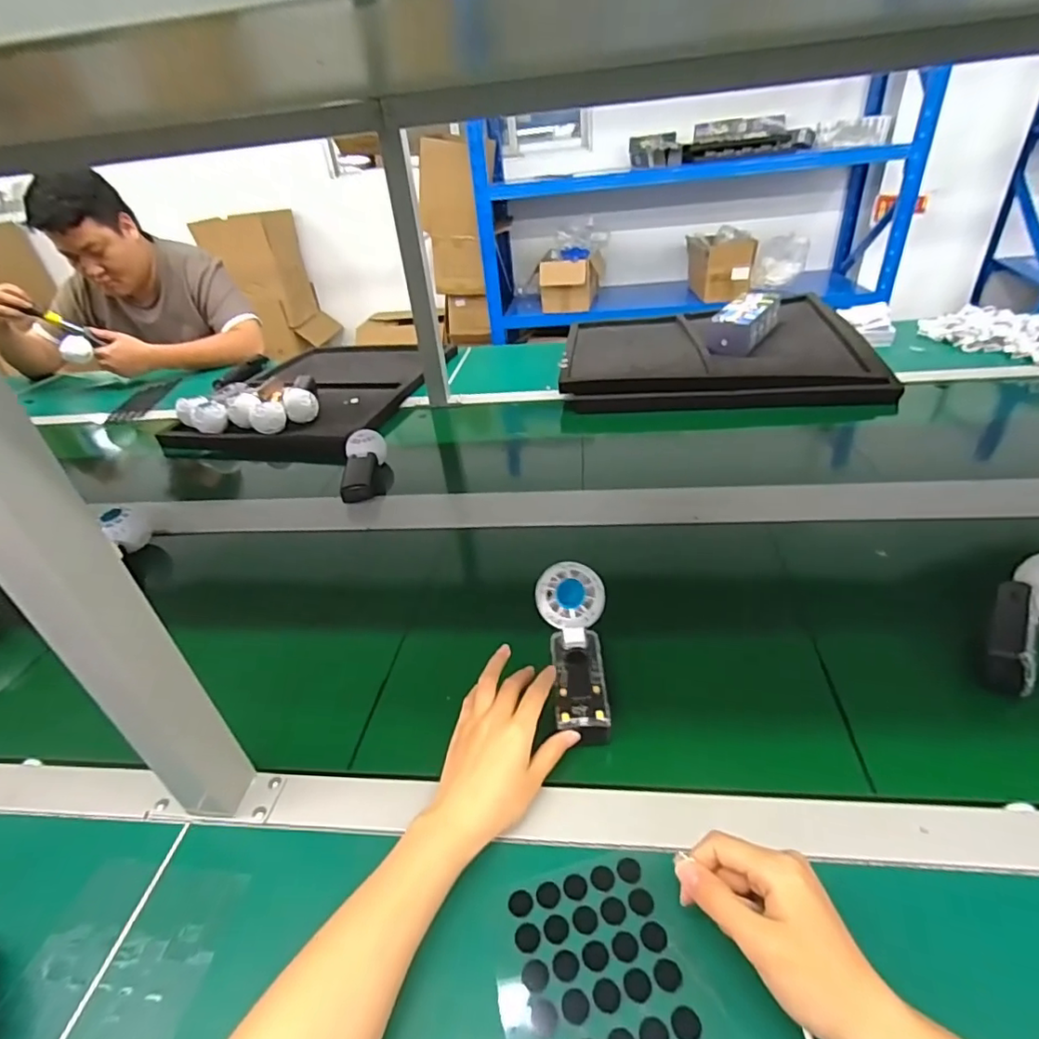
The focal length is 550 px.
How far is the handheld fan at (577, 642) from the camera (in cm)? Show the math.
Edge pixels: (576, 561), (583, 740)
True span ~ 16.2 cm
Span in the image = sqrt((583 - 576)**2 + (740 - 561)**2) = 179 px
Depth = focal length * true span / span in the image = 550 * 16.2 / 179 = 49.8 cm
